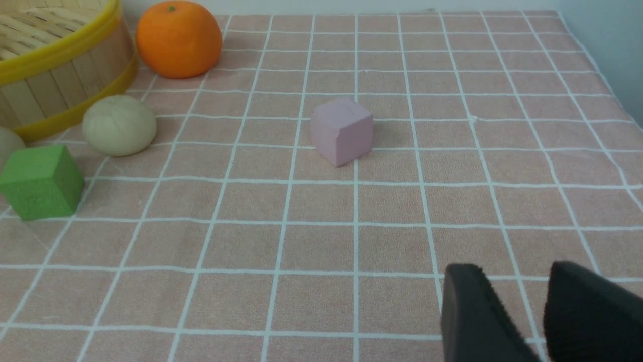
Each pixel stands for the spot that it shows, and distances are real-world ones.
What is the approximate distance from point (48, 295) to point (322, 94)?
0.24 meters

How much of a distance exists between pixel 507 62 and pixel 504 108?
0.258ft

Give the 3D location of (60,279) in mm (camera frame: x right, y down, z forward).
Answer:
(-144, 52, 252)

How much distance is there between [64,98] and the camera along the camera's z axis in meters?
0.34

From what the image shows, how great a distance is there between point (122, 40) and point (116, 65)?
0.02 metres

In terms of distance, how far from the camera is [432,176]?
0.31 meters

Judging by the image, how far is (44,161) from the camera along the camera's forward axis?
0.28 metres

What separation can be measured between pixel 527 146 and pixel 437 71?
0.12 metres

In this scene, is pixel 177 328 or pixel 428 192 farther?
pixel 428 192

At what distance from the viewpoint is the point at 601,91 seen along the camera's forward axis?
15.13 inches

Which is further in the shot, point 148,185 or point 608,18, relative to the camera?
point 608,18

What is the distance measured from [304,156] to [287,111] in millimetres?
59

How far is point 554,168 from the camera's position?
1.026 ft

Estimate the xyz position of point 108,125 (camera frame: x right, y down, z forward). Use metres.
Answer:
(-0.142, -0.040, 0.305)

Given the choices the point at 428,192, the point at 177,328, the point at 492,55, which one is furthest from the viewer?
the point at 492,55

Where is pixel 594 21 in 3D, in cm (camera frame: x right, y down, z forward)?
(28.6, -17.1, 47.9)

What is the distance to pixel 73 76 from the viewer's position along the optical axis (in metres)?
0.34

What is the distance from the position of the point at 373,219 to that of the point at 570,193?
0.13 metres

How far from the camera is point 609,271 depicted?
250mm

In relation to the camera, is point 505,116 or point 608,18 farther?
point 608,18

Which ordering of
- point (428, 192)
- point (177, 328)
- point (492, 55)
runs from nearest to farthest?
1. point (177, 328)
2. point (428, 192)
3. point (492, 55)

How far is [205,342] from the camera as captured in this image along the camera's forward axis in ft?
0.73

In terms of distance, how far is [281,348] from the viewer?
0.723 feet
